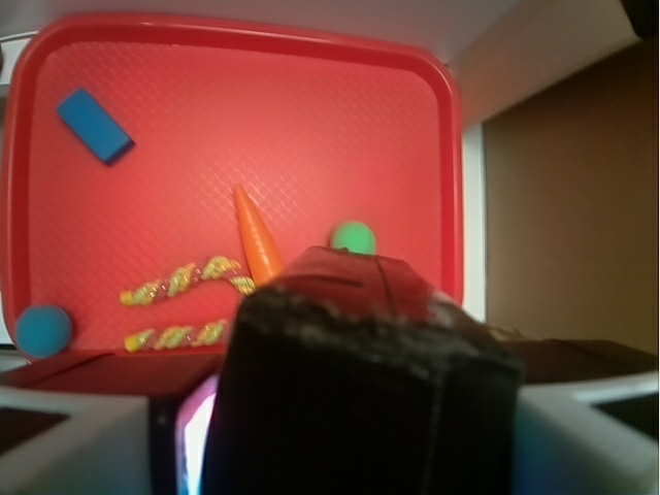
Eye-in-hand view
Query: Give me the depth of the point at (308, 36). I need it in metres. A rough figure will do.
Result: 0.30 m
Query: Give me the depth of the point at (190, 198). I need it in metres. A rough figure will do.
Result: 0.29 m
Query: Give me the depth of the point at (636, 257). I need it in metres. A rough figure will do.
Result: 0.21 m
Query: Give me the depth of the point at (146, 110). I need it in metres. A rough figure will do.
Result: 0.28 m
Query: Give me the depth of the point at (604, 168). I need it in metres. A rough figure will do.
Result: 0.23 m
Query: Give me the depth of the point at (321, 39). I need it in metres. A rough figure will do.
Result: 0.30 m
